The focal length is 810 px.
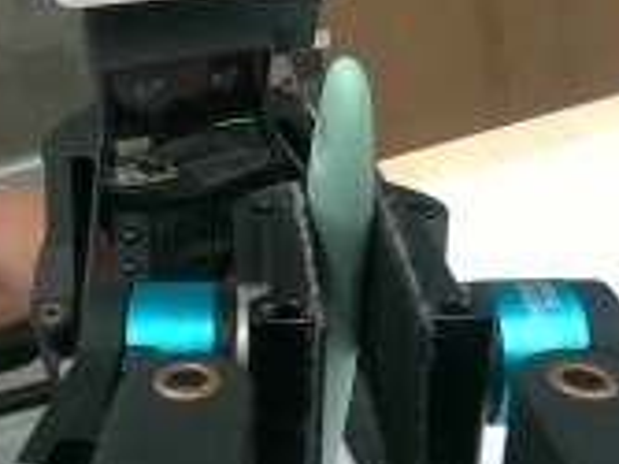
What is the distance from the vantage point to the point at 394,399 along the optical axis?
9.1cm

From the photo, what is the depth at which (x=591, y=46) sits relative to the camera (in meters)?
1.90

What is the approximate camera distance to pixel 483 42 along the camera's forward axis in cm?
182.7

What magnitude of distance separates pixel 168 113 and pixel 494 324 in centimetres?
14.1

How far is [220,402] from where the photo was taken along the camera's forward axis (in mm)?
66

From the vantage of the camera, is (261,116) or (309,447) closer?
(309,447)

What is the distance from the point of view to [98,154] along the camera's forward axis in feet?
0.67

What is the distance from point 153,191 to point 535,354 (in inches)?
5.47

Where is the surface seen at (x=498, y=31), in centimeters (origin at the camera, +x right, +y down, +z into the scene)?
(41.8, -44.8, 182.7)

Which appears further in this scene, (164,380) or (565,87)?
(565,87)

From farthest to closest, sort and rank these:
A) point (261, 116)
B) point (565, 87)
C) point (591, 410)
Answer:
point (565, 87) > point (261, 116) > point (591, 410)

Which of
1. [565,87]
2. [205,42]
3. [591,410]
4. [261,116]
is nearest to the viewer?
[591,410]

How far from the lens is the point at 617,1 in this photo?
6.122 feet

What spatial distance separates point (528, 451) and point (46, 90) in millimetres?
2313

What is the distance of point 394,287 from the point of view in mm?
90

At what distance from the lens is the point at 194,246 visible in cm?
21.0

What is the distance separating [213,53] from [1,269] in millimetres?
202

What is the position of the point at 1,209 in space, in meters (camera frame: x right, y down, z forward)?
(-0.136, -0.010, 0.348)

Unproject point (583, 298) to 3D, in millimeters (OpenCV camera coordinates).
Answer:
(29, 7, 88)

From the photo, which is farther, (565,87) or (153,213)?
(565,87)

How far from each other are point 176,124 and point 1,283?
19.0 centimetres

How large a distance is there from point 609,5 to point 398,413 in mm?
1972

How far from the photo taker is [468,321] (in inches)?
3.12
